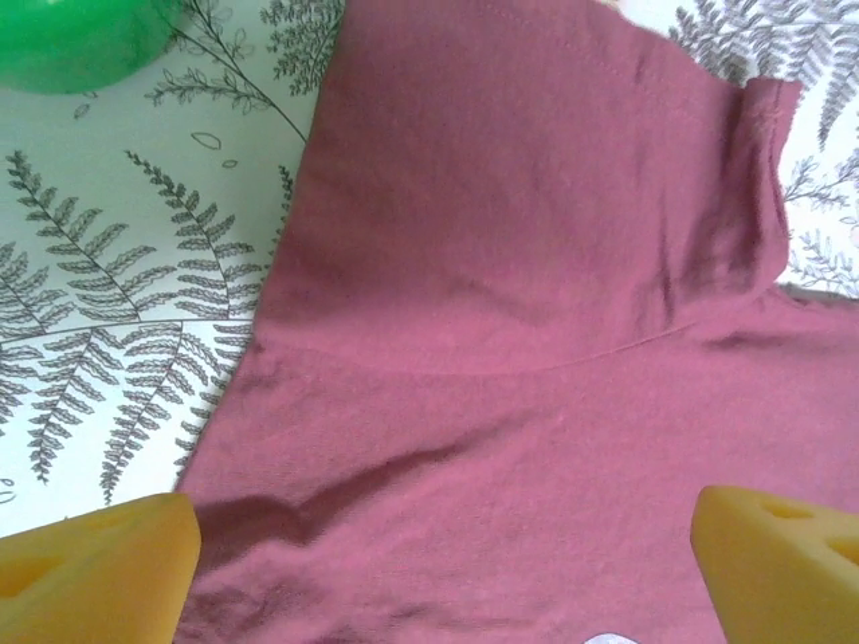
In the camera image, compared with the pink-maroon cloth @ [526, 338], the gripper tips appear lower.
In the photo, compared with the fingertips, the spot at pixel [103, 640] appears lower.
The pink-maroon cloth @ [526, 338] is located 9.8 centimetres from the end effector's fingertips.
